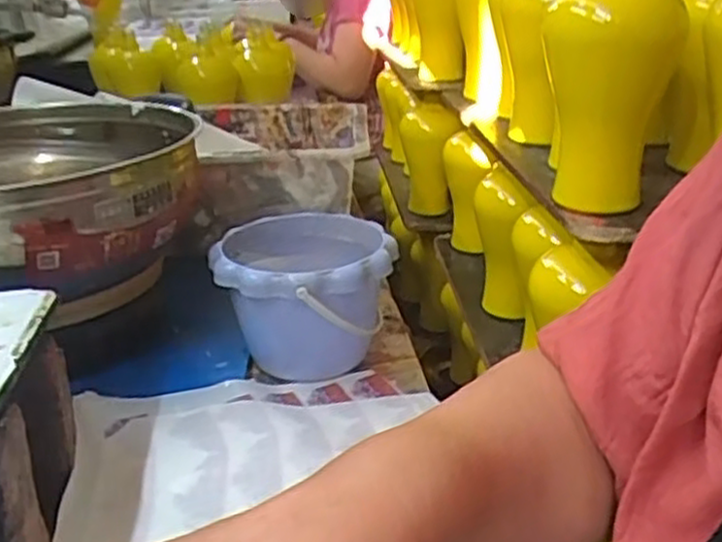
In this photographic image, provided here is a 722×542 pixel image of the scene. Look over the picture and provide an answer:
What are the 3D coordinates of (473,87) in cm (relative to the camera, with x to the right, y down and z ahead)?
(14.9, -24.4, 103.3)

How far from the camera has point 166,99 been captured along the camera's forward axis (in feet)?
2.66

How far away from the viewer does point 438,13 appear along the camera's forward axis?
1238 mm

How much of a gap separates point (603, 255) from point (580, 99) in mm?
136

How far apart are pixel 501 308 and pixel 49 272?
1.733 feet

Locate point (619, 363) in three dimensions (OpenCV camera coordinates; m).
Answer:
(0.108, 0.039, 0.324)

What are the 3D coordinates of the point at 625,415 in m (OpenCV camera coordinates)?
(0.112, 0.061, 0.328)

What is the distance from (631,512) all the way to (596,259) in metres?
0.34

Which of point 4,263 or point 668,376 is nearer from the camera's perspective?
point 668,376

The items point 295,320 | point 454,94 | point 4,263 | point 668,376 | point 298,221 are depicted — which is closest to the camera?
point 668,376

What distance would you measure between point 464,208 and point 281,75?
0.69m

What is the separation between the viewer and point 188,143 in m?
0.67

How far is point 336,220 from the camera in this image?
736 millimetres

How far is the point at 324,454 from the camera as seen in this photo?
587 mm

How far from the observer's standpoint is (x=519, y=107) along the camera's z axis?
2.637 feet

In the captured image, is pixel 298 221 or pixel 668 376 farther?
pixel 298 221

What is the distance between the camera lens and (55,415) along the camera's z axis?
1.661ft

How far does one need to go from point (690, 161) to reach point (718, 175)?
481mm

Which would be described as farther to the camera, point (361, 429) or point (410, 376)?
point (410, 376)

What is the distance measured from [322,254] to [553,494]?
45.0 centimetres

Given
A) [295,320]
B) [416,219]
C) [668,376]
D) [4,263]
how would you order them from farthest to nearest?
[416,219] → [295,320] → [4,263] → [668,376]

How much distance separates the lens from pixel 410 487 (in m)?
0.23

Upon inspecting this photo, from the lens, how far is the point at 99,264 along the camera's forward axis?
2.034 ft
